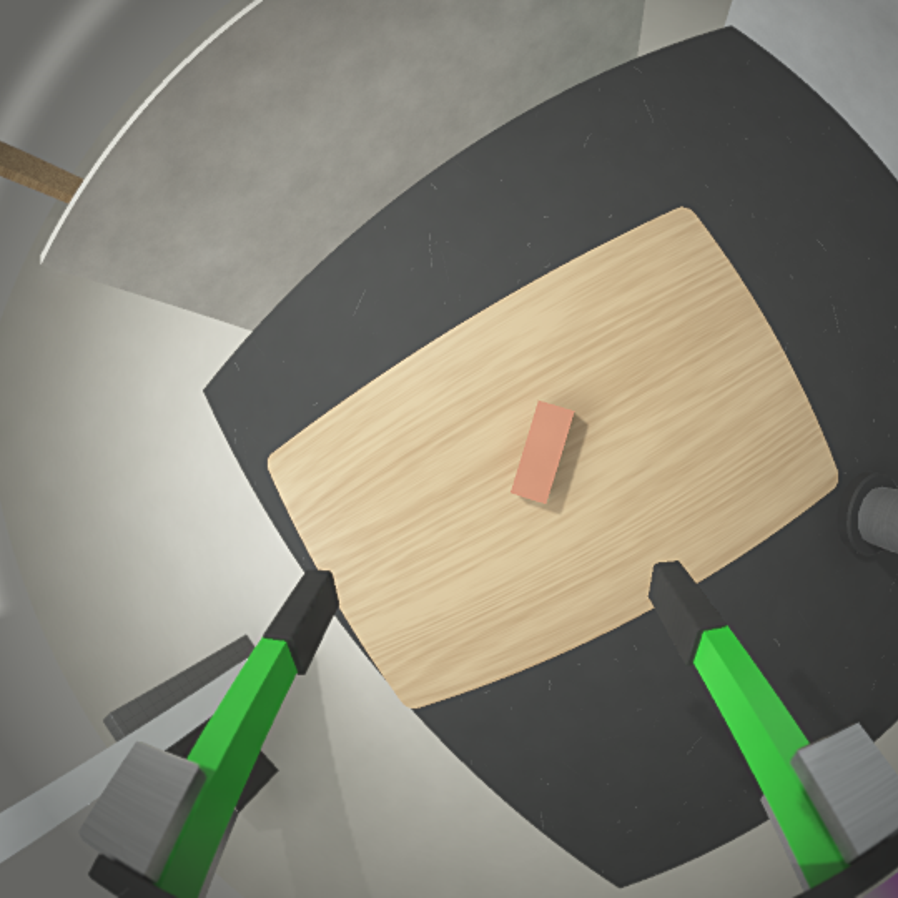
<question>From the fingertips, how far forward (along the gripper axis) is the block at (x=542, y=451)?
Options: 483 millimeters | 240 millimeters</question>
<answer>240 millimeters</answer>
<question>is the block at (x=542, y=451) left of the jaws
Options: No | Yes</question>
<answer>No</answer>
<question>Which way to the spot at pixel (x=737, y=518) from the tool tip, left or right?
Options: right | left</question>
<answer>right</answer>
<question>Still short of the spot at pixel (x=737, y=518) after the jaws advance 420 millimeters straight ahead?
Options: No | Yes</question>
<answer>No</answer>
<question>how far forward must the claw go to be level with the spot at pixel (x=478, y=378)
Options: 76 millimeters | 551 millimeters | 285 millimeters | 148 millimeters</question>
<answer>285 millimeters</answer>
